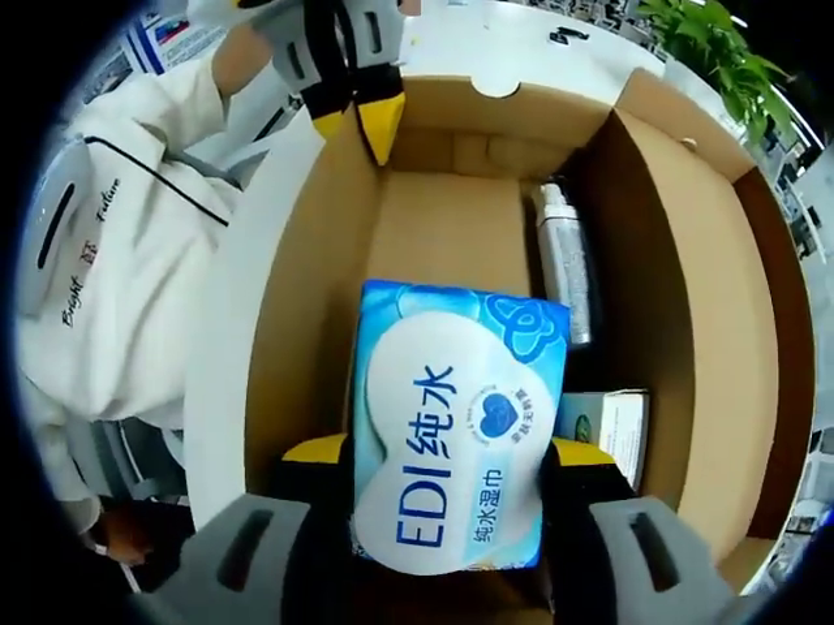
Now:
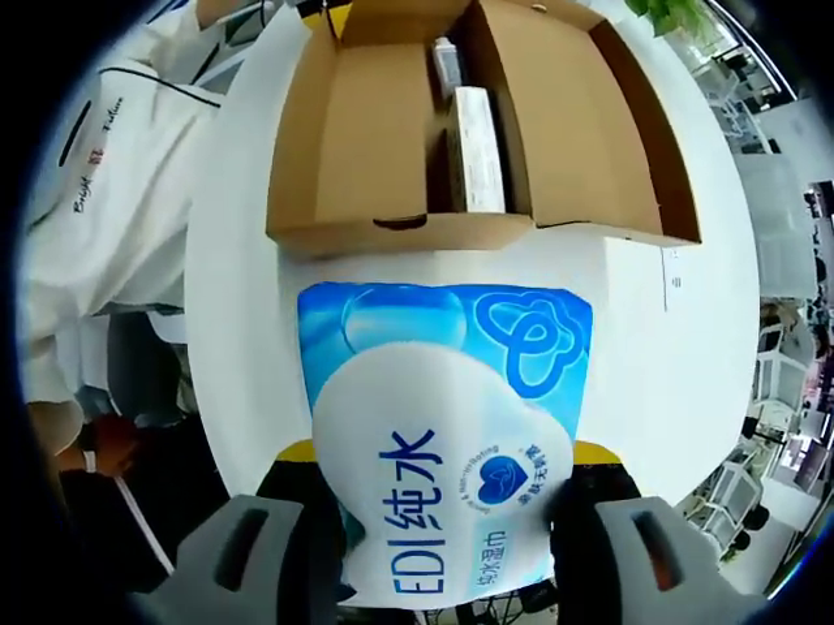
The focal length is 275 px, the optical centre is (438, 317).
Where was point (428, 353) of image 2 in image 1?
moved
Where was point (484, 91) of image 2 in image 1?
[637, 398]
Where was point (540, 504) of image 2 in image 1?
moved
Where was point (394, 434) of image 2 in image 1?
moved
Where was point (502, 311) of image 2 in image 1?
moved
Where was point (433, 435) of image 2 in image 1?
moved
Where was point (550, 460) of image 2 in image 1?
moved
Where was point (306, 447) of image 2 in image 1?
moved
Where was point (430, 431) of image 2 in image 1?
moved
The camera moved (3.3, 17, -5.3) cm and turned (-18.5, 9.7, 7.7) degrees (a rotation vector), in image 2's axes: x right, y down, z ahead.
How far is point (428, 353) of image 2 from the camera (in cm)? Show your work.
Match in image 1: it moved, so can't triangulate
Depth ≈ 6.6 cm
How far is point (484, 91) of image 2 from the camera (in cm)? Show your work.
Match in image 1: (637, 398)
Lens distortion: too large to triangulate
Depth ≈ 16.0 cm
